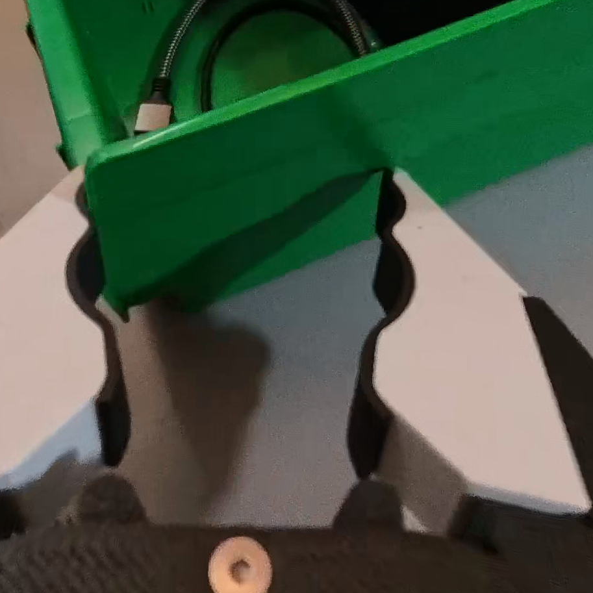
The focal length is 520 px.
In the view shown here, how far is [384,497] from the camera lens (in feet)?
0.21

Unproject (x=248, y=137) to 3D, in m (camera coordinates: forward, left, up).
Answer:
(0.107, 0.010, 0.035)

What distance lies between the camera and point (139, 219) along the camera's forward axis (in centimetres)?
11.9

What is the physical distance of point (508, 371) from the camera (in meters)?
0.08

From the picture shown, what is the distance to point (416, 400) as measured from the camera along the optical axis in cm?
7.6

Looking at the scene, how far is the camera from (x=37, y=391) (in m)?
0.07

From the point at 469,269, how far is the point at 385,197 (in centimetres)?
3.5

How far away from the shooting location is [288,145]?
115 millimetres

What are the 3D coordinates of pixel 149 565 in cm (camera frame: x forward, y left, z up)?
(5.4, 1.4, -2.5)

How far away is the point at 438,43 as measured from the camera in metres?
0.10

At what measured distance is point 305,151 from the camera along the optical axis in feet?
0.39

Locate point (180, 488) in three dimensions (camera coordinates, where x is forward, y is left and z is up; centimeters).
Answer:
(16.8, 3.6, -5.6)

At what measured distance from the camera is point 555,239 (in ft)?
0.65
